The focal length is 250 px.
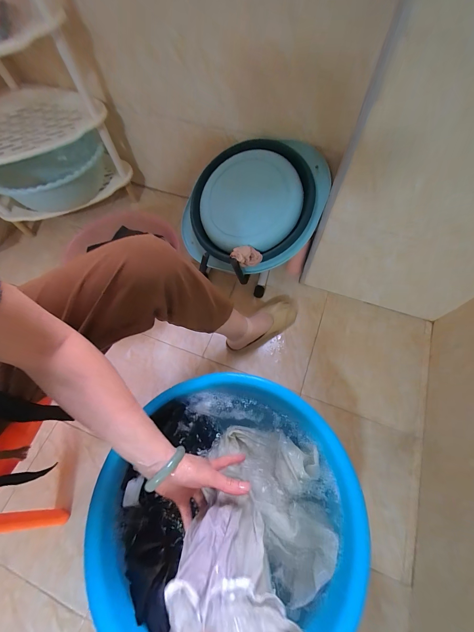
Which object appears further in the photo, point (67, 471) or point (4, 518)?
point (67, 471)

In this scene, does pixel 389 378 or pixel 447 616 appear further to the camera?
pixel 389 378

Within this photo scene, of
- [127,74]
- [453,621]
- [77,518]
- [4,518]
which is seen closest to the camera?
[453,621]

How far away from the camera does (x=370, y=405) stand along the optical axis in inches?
27.22

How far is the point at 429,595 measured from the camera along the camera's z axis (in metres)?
0.488

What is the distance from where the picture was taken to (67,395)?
0.316 meters

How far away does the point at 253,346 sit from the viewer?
30.29 inches

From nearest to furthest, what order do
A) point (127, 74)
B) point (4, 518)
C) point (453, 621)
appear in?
point (453, 621) < point (4, 518) < point (127, 74)

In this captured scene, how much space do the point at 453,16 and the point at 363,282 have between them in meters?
0.522

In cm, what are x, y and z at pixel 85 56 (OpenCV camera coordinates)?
(-39.9, -68.6, 67.0)

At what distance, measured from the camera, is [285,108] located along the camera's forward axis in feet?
2.292

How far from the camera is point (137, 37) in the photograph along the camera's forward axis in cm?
59.6

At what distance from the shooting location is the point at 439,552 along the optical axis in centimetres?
50.1

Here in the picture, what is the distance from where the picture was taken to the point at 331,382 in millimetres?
720

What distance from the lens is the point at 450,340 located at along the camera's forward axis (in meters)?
0.662

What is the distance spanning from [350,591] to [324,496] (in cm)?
13.3

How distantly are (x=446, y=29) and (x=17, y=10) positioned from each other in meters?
0.915

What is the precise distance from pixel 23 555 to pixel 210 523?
0.588 m

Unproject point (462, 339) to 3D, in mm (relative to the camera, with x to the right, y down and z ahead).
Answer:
(552, 59, 621)

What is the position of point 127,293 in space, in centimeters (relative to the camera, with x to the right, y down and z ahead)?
(-16.0, -3.3, 37.1)

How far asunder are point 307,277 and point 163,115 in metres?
0.660

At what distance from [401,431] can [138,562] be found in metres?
0.656

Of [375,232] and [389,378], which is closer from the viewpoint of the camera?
[375,232]
